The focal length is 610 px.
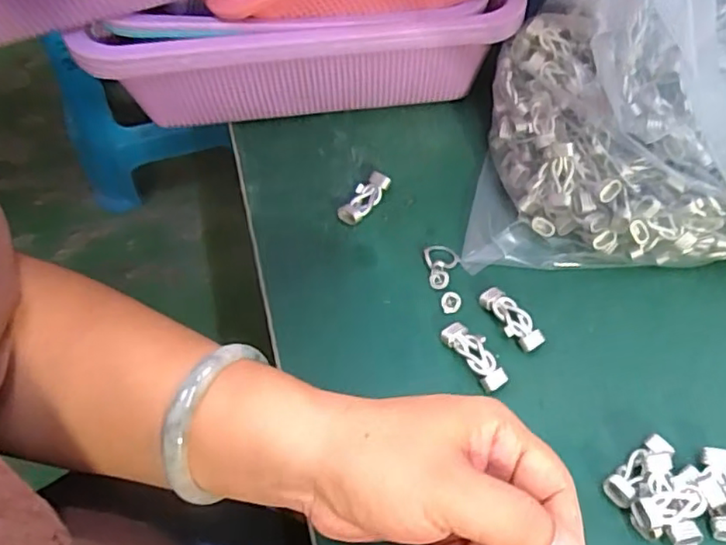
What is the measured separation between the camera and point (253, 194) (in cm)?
43.1

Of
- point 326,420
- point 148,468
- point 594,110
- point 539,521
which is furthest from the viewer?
point 594,110

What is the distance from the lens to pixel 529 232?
0.40 m

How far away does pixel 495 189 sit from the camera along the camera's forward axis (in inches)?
16.77

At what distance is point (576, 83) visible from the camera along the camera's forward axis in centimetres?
39.6

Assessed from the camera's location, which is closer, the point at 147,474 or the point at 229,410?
the point at 229,410

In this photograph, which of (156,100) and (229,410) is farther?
(156,100)

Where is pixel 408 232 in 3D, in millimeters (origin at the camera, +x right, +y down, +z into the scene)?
(31, -27, 406)

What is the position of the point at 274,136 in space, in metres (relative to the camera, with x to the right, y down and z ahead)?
(-0.065, -0.103, 0.467)

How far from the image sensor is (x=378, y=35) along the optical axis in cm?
39.2

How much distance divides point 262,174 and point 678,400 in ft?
1.01

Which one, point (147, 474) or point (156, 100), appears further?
point (156, 100)

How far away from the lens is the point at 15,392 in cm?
27.7

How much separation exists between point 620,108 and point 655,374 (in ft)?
0.51

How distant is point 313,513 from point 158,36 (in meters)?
0.31

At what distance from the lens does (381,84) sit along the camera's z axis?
1.450 ft

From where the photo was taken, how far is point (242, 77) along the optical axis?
1.342ft

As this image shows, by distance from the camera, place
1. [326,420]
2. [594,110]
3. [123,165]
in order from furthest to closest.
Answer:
[123,165] → [594,110] → [326,420]

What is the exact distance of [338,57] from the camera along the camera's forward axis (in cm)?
39.8

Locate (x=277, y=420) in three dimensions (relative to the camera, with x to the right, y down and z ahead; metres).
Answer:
(-0.033, 0.057, 0.242)

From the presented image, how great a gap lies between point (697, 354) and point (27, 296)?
357 mm

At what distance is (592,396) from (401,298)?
12.6 centimetres

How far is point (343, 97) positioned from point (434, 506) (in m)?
0.33
